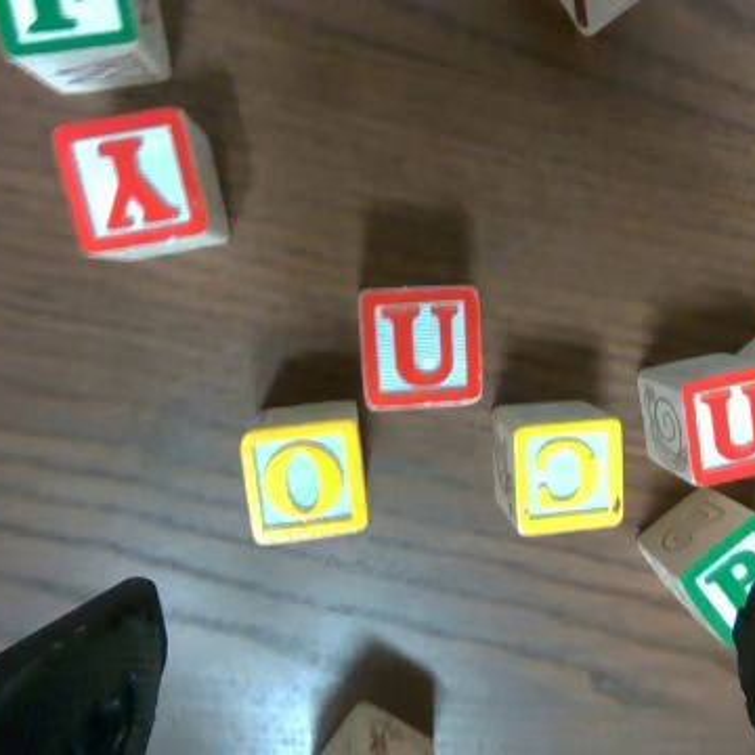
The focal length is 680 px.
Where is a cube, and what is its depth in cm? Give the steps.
Pixel: (135, 158)
Opposite edges: (126, 114), (154, 254)
Size in the image = sqrt((154 - 126)**2 + (254 - 114)**2) = 143 px
Physical size ~ 3.3 cm
Distance from the camera = focal length * physical size / size in the image = 680 * 3.3 / 143 = 15.7 cm
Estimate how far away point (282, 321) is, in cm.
19.9
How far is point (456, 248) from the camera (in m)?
0.204
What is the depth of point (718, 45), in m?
0.207
